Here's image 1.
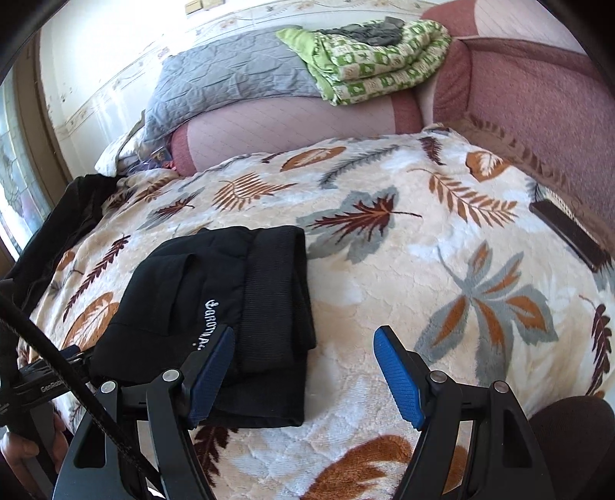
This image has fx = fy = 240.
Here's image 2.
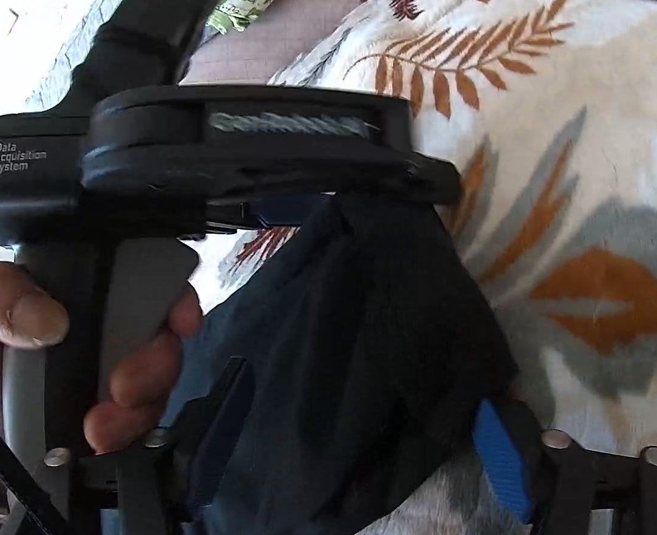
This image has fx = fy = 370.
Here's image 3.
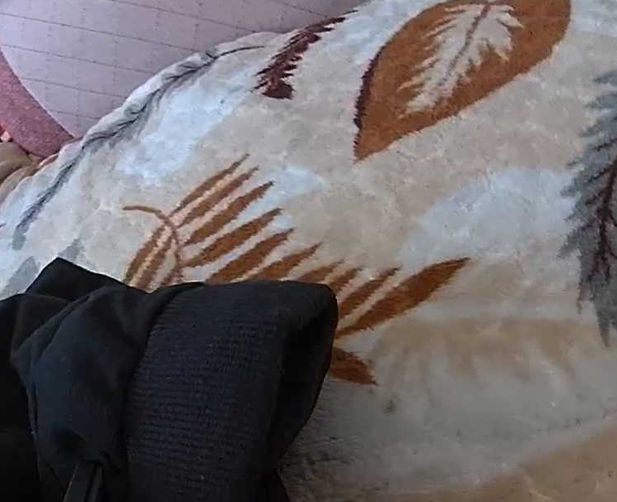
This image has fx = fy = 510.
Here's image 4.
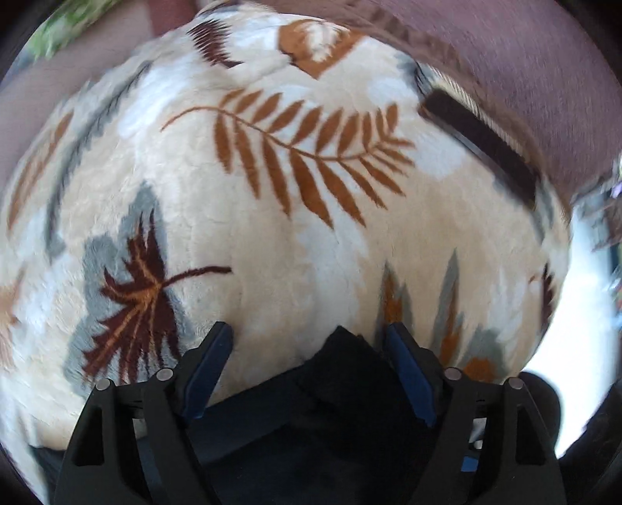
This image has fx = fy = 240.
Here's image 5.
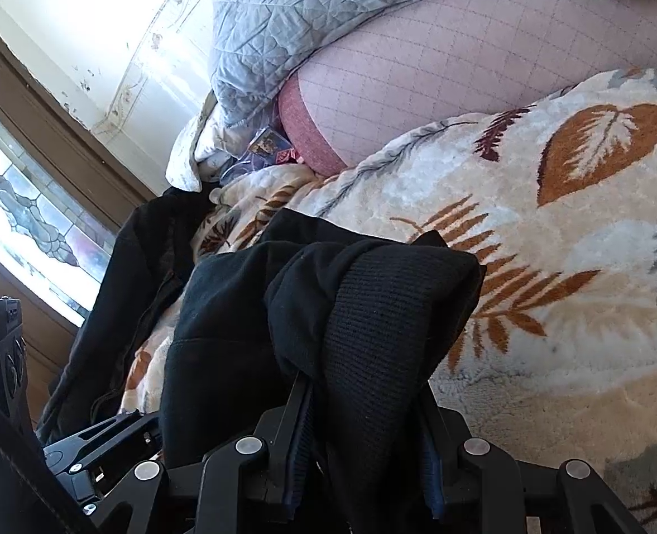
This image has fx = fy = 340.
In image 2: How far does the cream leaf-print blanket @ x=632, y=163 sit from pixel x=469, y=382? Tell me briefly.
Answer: About 3.8 in, straight-line.
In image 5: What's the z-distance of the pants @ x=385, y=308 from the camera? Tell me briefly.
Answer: Roughly 3.9 in from the viewpoint.
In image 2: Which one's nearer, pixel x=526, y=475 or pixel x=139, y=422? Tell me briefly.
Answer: Pixel x=526, y=475 is the nearer one.
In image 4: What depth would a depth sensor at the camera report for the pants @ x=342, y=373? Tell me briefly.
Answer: It's about 4.0 in away.
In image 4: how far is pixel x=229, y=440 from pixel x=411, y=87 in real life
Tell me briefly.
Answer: The distance is about 12.6 in.
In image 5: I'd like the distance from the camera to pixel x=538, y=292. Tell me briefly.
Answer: 7.0 in.
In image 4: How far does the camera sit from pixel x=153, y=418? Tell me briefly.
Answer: Close to 1.8 in.
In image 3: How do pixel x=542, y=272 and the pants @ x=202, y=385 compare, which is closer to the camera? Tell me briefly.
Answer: the pants @ x=202, y=385
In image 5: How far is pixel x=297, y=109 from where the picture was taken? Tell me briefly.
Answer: About 20.8 in from the camera.
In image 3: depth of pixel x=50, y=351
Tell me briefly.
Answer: The camera is 4.7 in from pixel x=50, y=351.
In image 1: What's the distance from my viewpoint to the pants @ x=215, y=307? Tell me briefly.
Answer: Somewhere near 6.6 in.
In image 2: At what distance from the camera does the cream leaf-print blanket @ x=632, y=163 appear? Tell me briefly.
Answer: I'd say 3.8 in.
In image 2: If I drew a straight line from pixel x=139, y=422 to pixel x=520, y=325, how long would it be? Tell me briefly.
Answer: It comes to 5.0 in.
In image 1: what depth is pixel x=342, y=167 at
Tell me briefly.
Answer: Roughly 16.0 in.
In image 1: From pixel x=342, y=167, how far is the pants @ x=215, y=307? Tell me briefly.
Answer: It comes to 13.7 in.
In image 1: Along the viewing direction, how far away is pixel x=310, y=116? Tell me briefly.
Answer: I'd say 22.0 in.
